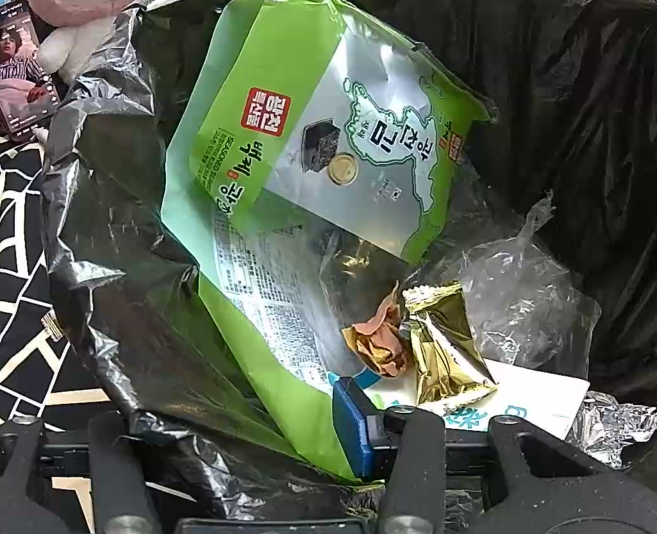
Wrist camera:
Determine whether point (223, 186) or point (104, 107) is closer to the camera.
A. point (104, 107)
B. point (223, 186)
Answer: A
Determine whether point (592, 65) or point (63, 301) is closer to the camera.
A. point (63, 301)
B. point (592, 65)
Answer: A
Determine whether point (189, 45) or point (420, 225) is closer to the camera.
A. point (420, 225)
B. point (189, 45)
Answer: B
Find the real distance, not the image one, between point (525, 54) and point (104, 107).
A. 44 mm
B. 459 mm
C. 210 mm
D. 96 mm
Answer: C
